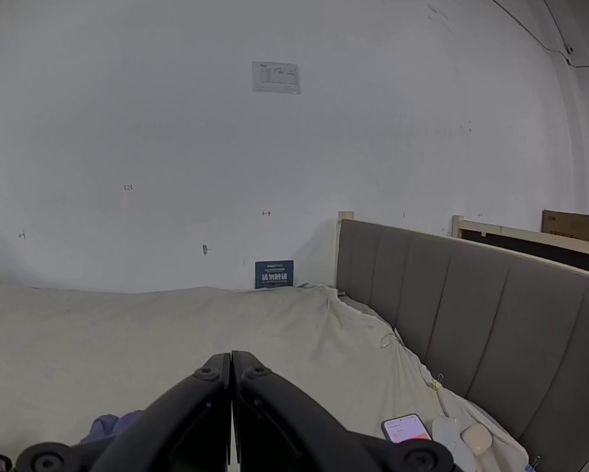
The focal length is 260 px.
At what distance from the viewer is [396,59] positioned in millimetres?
1231

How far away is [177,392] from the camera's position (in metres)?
0.067

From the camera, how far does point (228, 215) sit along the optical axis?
110.4 cm

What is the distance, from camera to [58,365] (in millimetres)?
393

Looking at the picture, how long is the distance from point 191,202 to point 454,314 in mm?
1012

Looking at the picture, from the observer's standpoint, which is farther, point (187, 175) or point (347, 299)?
point (187, 175)

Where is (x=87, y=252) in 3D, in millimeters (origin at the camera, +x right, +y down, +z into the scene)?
(-930, 74, 937)

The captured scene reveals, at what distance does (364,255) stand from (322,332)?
33.0cm

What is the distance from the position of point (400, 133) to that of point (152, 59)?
1.281 metres

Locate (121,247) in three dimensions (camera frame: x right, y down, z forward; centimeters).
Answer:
(-75.6, 4.9, 98.4)

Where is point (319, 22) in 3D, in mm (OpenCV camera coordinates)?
(197, -1100, 1092)

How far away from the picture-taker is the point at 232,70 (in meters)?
1.020

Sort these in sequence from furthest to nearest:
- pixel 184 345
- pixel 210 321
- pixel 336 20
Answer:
pixel 336 20, pixel 210 321, pixel 184 345

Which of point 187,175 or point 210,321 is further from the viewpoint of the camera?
point 187,175

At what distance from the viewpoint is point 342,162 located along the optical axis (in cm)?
121.7

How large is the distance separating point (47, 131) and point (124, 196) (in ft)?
1.849

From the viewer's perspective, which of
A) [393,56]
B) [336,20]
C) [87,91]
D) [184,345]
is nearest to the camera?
[184,345]

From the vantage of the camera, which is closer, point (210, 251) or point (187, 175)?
point (187, 175)

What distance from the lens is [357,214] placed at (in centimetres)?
127.2

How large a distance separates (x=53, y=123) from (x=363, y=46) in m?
1.628

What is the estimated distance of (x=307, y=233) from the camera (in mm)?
1214

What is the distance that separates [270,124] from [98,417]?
46.26 inches

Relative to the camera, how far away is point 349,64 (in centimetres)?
116.4
